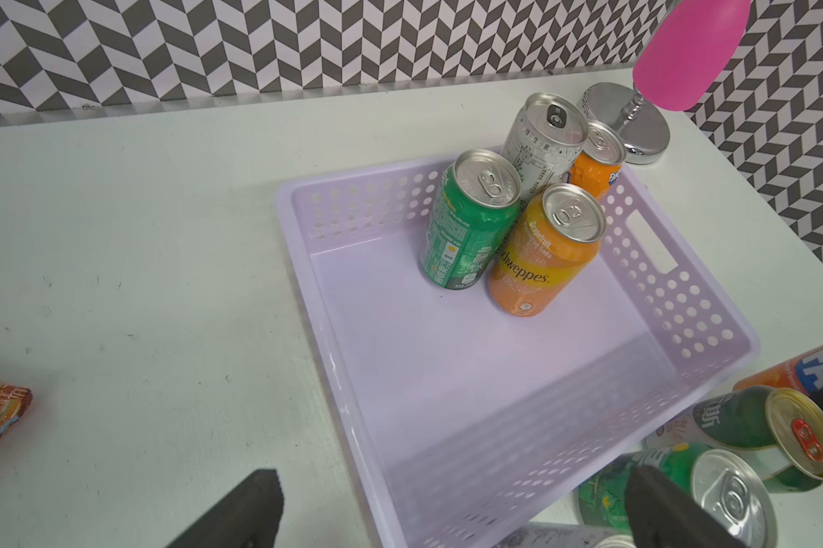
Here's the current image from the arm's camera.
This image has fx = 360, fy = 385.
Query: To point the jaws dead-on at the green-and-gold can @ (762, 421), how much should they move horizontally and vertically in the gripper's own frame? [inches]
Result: It's 8.5 in right and 4.1 in down in the gripper's frame.
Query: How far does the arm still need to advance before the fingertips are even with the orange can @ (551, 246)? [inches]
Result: About 7.5 in.
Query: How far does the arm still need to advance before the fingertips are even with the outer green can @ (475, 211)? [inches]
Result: About 7.7 in.
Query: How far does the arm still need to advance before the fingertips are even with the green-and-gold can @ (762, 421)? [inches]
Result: About 4.4 in.
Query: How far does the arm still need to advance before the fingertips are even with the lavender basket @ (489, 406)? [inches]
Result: About 6.6 in.
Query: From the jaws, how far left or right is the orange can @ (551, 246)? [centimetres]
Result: 8.6 cm right, approximately.
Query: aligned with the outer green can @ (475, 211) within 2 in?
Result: Yes.
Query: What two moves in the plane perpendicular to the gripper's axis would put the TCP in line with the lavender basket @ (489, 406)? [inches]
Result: In gripper coordinates, pointing the fingers straight at the lavender basket @ (489, 406) calls for a shift of 1.8 in right and 5.9 in down.
